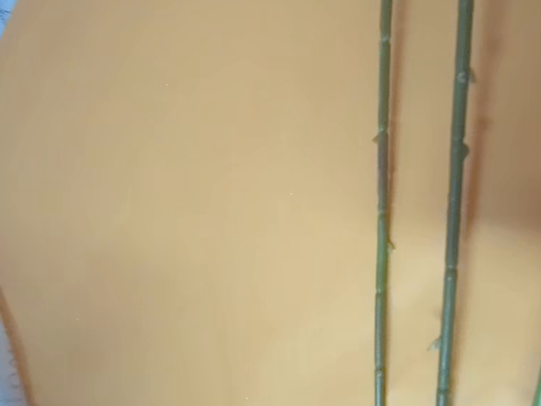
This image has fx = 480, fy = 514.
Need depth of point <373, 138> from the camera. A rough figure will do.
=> 6 inches.
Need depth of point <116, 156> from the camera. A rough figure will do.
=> 10 inches.
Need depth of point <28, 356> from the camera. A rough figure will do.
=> 13 inches.
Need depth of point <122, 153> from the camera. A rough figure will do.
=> 10 inches.
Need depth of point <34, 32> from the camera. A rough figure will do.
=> 12 inches.
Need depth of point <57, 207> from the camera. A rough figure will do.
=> 12 inches.
